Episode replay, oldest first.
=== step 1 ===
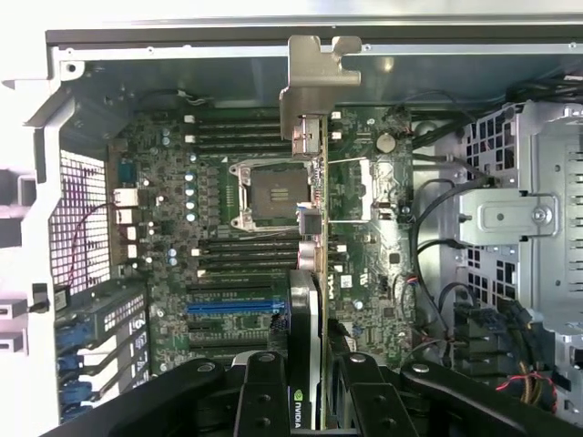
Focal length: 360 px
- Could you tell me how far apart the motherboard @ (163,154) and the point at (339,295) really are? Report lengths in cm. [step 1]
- 23.7 centimeters.
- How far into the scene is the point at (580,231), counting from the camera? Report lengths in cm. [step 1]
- 31.1 centimeters.
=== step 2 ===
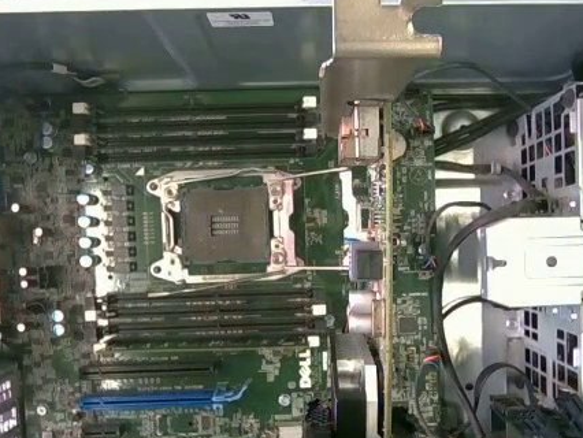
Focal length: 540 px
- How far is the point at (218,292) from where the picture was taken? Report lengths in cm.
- 36.7 centimeters.
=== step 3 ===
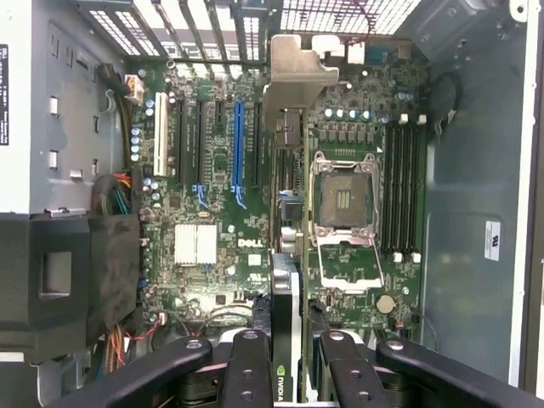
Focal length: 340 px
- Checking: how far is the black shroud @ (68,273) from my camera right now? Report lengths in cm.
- 23.4 centimeters.
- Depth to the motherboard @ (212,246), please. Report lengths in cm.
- 35.6 centimeters.
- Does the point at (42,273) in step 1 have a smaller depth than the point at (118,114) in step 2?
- Yes.
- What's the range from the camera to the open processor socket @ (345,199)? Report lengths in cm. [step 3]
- 36.5 centimeters.
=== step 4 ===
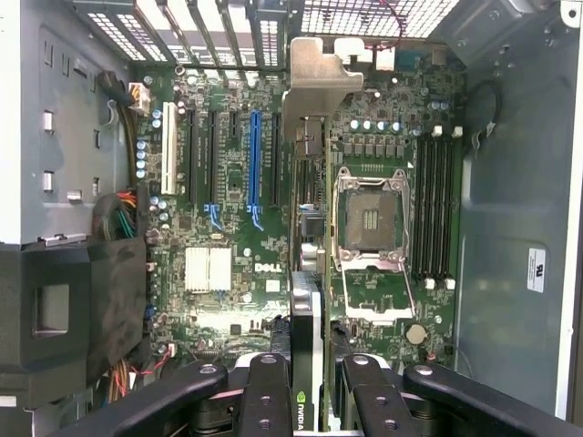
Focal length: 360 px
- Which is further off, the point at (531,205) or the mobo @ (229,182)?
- The mobo @ (229,182).
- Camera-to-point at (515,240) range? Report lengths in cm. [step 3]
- 23.0 centimeters.
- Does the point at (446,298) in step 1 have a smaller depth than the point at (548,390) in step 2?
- No.
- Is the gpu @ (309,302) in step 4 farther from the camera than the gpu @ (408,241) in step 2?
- No.
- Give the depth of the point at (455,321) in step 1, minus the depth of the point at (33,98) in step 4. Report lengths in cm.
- 12.9 centimeters.
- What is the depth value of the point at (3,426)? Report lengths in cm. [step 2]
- 35.0 centimeters.
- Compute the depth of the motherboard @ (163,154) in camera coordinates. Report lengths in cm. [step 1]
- 37.3 centimeters.
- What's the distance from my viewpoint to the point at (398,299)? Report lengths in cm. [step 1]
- 38.7 centimeters.
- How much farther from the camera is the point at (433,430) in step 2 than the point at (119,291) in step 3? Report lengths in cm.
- 5.7 centimeters.
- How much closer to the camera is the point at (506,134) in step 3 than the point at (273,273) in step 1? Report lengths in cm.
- 13.9 centimeters.
